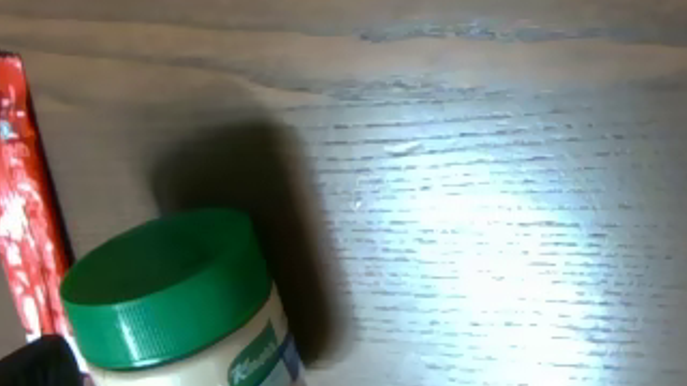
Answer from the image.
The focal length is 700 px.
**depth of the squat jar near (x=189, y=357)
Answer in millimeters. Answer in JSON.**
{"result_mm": 225}

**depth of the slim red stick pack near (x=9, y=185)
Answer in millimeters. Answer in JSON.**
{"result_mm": 296}

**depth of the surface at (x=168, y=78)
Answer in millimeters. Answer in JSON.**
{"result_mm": 254}

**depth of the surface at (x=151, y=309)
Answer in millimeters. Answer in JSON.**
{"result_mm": 218}

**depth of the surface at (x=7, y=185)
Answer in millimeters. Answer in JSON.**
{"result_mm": 296}

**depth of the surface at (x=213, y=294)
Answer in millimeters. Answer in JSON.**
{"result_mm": 224}

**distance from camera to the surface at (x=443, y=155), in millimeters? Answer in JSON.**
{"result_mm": 230}

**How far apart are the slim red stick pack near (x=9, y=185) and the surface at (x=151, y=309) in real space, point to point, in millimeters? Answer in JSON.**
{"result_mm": 116}

